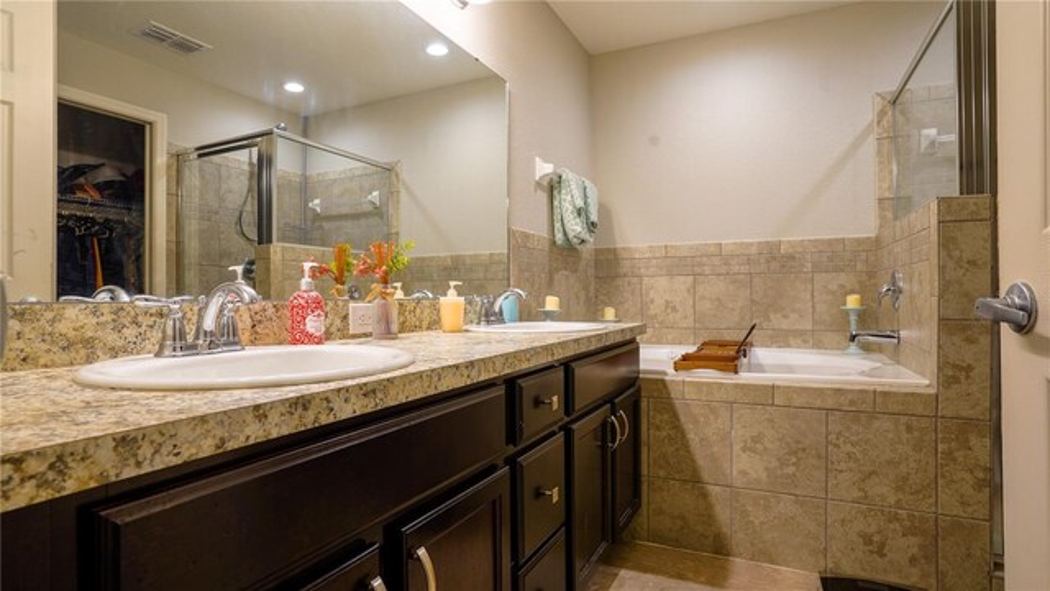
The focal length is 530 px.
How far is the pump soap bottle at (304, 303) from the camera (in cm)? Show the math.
Opposite edges: (307, 261), (306, 345)
Physical size: about 18.5 cm
Apparent size = sqrt((307 - 306)^2 + (345 - 261)^2) = 84 px
Distance from the camera = focal length * physical size / apparent size = 530 * 18.5 / 84 = 116.7 cm
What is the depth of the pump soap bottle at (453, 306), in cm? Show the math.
Opposite edges: (452, 280), (452, 332)
Physical size: about 15.9 cm
Apparent size = 332 - 280 = 52 px
Distance from the camera = focal length * physical size / apparent size = 530 * 15.9 / 52 = 162.1 cm
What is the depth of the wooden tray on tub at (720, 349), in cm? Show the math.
Opposite edges: (674, 370), (751, 342)
Physical size: about 34.0 cm
Apparent size = sqrt((751 - 674)^2 + (370 - 342)^2) = 82 px
Distance from the camera = focal length * physical size / apparent size = 530 * 34.0 / 82 = 219.8 cm
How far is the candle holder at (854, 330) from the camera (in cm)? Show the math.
Opposite edges: (853, 307), (852, 353)
Physical size: about 23.0 cm
Apparent size = sqrt((853 - 852)^2 + (353 - 307)^2) = 46 px
Distance from the camera = focal length * physical size / apparent size = 530 * 23.0 / 46 = 265.0 cm
